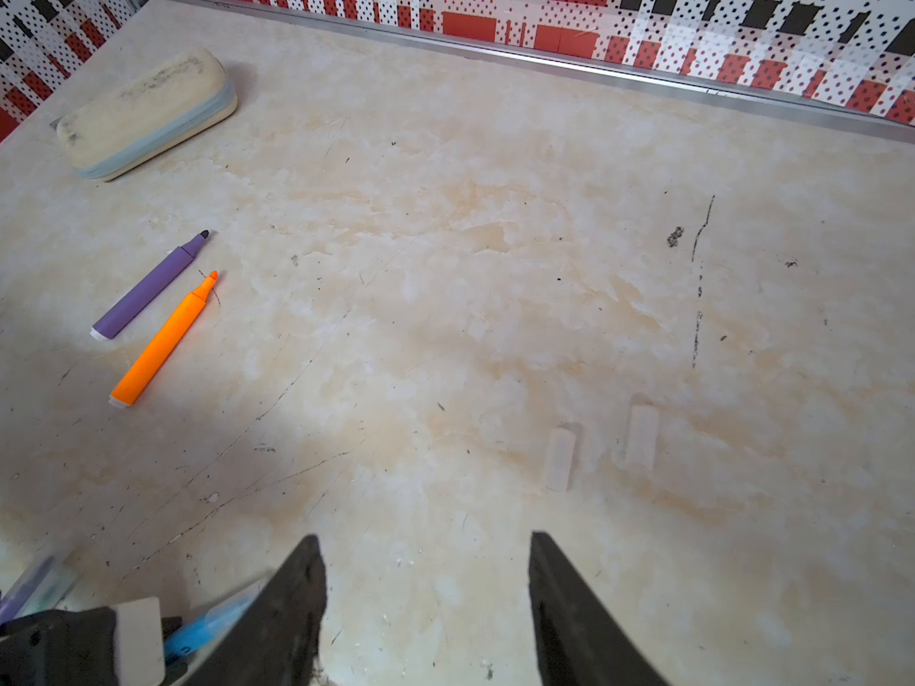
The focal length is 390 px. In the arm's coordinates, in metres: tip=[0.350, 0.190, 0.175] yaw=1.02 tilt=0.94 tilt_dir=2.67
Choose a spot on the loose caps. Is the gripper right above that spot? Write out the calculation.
Loose caps: at (559, 460)
Going straight down, the gripper lands at: (456, 558)
Gap right in the image ≈ 0.068 m
Gap up in the image ≈ 0.054 m
Image right, in the arm's axes = (cos(yaw), sin(yaw)) = (cos(1.02), sin(1.02)) = (0.523, 0.852)
Image up, in the arm's axes = (-sin(yaw), cos(yaw)) = (-0.852, 0.523)
Move = gap right * image right + gap up * image up = 0.068 * (0.523, 0.852) + 0.054 * (-0.852, 0.523) = (-0.010, 0.086) m
New position = tip + move = (0.350, 0.190) + (-0.010, 0.086) = (0.340, 0.276) m
Distance to move = sqrt((-0.010)^2 + 0.086^2) = 0.087 m
Lined up (within 0.02 m)? 0.087 >= 0.02, so no
